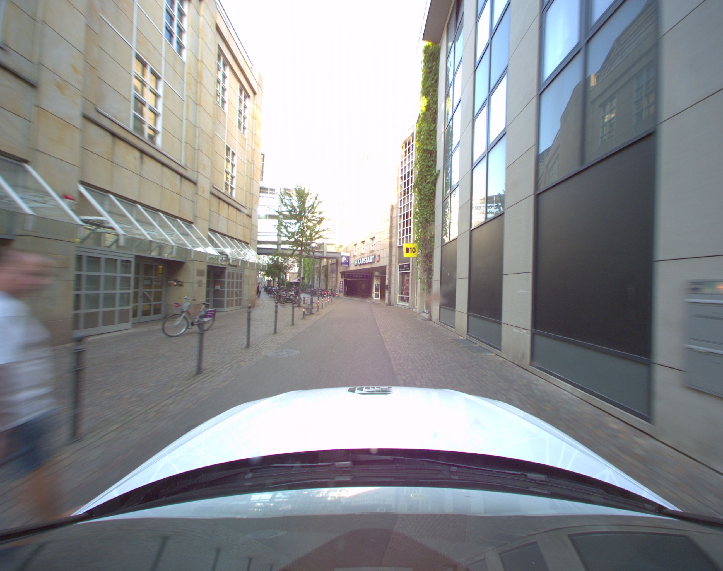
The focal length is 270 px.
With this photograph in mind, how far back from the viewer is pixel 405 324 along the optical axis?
10675mm

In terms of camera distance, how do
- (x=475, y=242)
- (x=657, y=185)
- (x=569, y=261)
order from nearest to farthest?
(x=657, y=185)
(x=569, y=261)
(x=475, y=242)

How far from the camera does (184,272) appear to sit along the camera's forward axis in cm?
1090

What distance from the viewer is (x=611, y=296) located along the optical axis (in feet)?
10.5

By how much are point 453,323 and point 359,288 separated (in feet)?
112

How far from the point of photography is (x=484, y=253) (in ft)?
22.0

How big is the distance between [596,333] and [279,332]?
27.4 feet

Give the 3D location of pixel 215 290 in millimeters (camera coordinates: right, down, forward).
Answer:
(-7941, 360, 14187)

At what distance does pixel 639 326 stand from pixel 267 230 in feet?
105

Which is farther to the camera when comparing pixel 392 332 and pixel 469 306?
pixel 392 332

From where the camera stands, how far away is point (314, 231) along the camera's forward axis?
20.3 meters

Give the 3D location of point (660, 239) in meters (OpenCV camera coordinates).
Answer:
(2.89, -0.43, 2.66)

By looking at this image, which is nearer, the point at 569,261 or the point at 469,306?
the point at 569,261

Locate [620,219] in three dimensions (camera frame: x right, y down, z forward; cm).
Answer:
(292, -73, 311)

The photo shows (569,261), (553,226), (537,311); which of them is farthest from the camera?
(537,311)

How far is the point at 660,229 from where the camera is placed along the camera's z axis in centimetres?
266

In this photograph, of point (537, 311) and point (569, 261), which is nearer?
point (569, 261)

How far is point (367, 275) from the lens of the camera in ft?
118

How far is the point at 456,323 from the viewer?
8599 mm

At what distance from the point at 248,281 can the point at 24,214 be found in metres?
10.6

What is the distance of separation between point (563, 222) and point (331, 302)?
2177cm

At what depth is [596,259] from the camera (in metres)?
3.45

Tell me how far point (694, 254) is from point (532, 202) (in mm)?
2742
